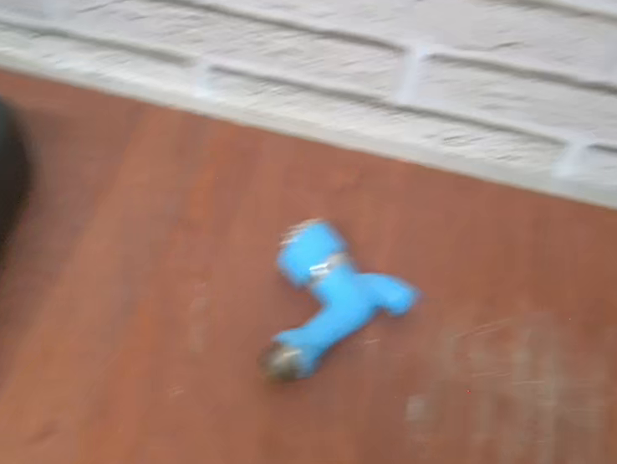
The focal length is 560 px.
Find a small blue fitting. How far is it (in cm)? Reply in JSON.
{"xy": [313, 260], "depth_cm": 36.5}
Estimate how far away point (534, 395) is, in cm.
34.7
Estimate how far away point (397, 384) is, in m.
0.346
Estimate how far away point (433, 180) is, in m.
0.441
